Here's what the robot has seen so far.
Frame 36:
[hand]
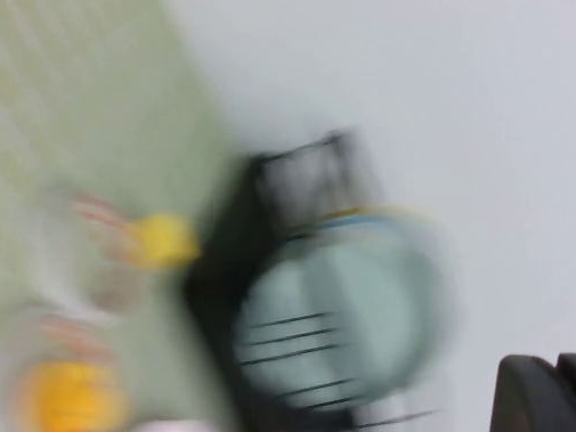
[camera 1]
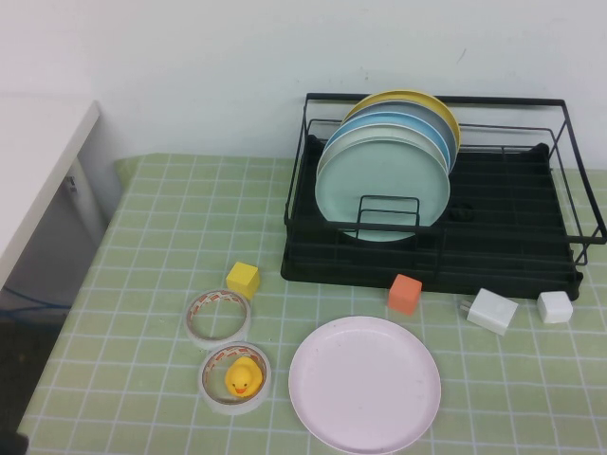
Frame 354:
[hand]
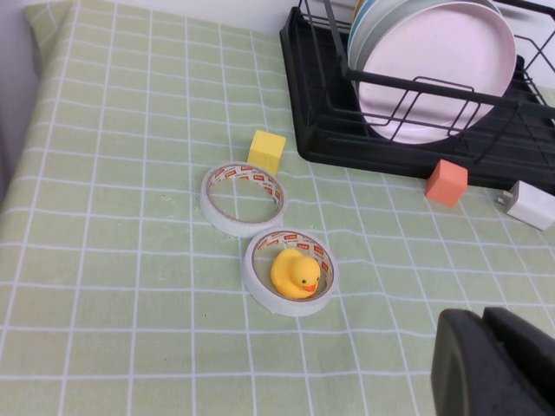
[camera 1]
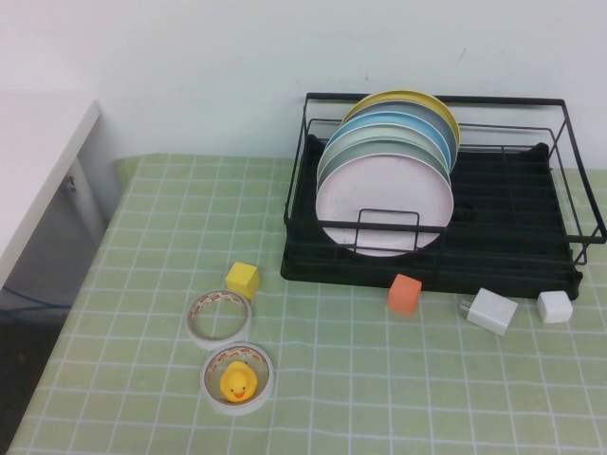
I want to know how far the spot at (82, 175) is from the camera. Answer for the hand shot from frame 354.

roughly 21.1 inches

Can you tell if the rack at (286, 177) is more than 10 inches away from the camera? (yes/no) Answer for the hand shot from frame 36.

yes

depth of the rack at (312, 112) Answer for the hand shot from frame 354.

roughly 25.3 inches

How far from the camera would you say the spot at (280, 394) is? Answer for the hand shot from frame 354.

roughly 17.0 inches

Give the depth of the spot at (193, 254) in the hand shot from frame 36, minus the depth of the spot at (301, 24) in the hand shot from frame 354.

-7.5 inches

